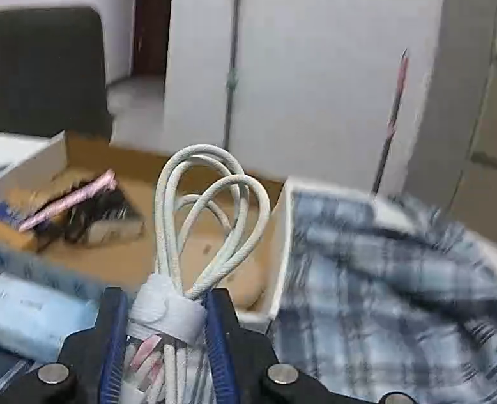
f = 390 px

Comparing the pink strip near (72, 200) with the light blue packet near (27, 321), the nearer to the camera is the light blue packet.
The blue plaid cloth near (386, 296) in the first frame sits 0.312 m from the camera.
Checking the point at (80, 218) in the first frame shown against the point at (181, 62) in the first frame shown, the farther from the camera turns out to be the point at (181, 62) in the first frame shown.
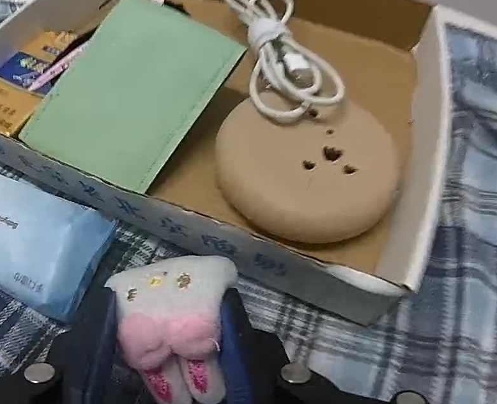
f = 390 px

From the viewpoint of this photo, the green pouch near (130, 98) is 0.169 m away.
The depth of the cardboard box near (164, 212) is 0.129 m.
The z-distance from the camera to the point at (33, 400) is 0.062 m.
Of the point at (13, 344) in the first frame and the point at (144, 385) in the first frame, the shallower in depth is the point at (144, 385) in the first frame.
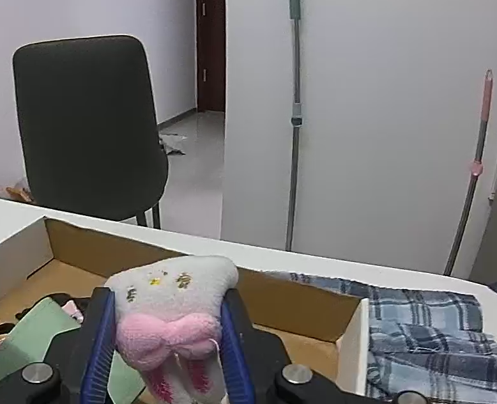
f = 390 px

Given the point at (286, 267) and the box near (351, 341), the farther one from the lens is the point at (286, 267).
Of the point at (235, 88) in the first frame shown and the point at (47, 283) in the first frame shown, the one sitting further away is the point at (235, 88) in the first frame shown.
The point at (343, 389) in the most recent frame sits 0.183 m from the camera.
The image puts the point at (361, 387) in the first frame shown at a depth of 0.226 m.
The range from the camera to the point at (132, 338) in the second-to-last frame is 0.106 m.
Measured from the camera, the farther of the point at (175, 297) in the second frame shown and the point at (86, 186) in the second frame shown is the point at (86, 186) in the second frame shown.
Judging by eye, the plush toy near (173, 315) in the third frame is 0.110 m from the camera.
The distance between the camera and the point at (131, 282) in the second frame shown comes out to 0.117 m.
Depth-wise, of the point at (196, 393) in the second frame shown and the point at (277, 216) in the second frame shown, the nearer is the point at (196, 393) in the second frame shown.
